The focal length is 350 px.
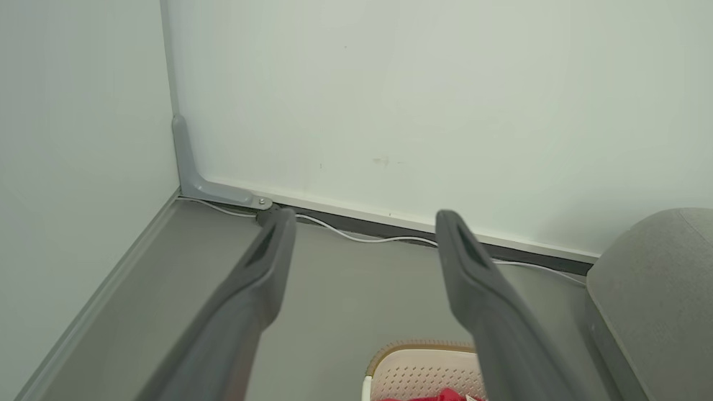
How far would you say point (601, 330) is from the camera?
61.0 cm

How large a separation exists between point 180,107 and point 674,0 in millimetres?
828

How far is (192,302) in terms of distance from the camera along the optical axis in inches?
22.91

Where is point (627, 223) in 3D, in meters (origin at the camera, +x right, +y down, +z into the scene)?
(0.593, 0.050, 0.756)

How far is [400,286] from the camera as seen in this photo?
700 mm

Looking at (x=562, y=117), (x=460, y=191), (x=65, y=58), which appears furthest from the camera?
(x=460, y=191)

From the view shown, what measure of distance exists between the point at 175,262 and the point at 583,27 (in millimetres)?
795

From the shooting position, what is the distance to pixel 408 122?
25.53 inches

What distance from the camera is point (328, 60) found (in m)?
0.590

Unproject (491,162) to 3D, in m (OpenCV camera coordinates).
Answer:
(0.264, -0.075, 0.689)

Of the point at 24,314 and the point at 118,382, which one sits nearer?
the point at 24,314

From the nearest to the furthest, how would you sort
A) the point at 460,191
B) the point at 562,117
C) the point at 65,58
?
the point at 65,58
the point at 562,117
the point at 460,191

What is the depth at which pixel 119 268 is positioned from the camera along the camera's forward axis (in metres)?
0.542

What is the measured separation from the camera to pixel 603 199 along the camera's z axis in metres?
0.724

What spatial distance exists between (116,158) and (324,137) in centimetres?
34.3

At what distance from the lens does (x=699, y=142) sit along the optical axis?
0.634m

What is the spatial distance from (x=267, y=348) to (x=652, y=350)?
0.576 m

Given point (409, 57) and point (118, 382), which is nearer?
point (118, 382)

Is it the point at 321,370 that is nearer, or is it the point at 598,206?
the point at 321,370

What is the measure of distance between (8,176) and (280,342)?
407 mm

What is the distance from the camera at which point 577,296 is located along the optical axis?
76.7cm

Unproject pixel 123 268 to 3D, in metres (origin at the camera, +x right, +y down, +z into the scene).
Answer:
(-0.384, 0.112, 0.566)

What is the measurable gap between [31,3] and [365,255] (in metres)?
0.624
